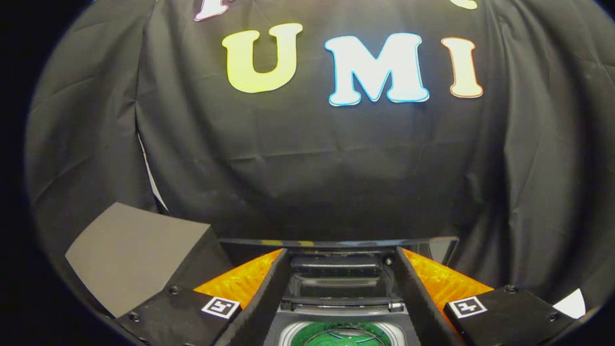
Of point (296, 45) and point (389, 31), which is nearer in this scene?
point (389, 31)

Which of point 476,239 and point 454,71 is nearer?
point 454,71

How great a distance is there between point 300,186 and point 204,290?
2.559 feet

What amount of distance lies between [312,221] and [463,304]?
88.0cm

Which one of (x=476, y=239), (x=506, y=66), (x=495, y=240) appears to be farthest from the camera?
(x=476, y=239)

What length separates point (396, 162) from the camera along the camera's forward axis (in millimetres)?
769

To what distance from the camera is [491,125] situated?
65.3 centimetres

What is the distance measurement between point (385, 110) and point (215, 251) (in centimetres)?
70.4

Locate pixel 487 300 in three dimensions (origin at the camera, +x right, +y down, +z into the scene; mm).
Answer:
(70, 63, 52)

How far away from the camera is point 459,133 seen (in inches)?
27.59

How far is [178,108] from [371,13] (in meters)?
0.885

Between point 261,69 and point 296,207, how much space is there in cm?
64.9

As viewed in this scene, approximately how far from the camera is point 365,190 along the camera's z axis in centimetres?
82.6

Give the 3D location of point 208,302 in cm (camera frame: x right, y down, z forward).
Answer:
(-4.7, 6.4, 7.2)

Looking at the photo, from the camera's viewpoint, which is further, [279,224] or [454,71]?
[279,224]

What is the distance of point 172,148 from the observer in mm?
845

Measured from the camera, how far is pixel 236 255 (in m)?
0.317

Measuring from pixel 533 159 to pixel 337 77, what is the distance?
814 mm

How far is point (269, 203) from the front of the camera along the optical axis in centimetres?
92.1

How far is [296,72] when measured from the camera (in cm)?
73.4

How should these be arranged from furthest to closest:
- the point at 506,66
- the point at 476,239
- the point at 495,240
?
the point at 476,239 → the point at 495,240 → the point at 506,66

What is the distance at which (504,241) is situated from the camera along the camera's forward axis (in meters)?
0.576

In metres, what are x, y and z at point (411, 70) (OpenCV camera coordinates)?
(0.352, -0.423, 0.634)
